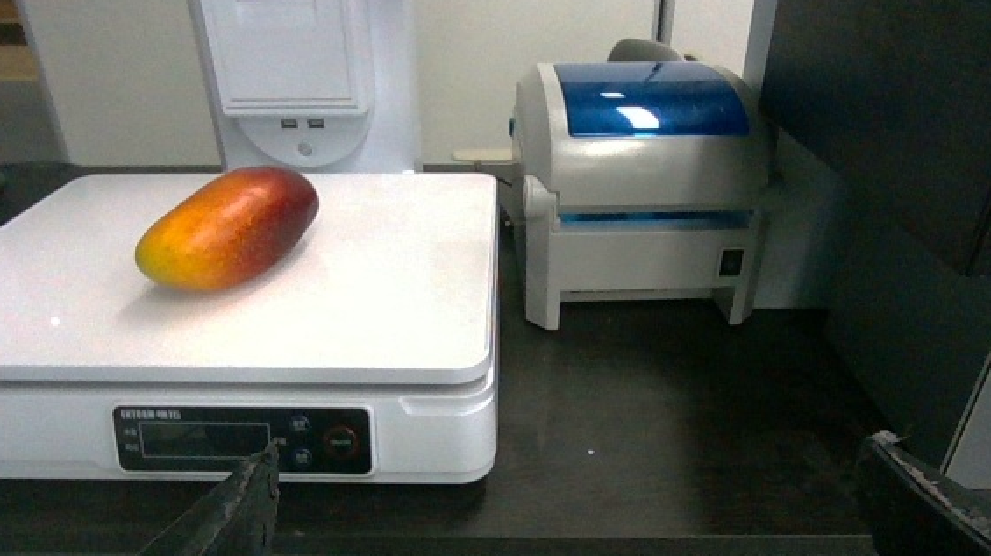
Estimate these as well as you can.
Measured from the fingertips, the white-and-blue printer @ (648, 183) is 16.1in away.
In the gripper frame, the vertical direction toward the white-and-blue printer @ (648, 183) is down.
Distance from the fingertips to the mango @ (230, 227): 13.3in.
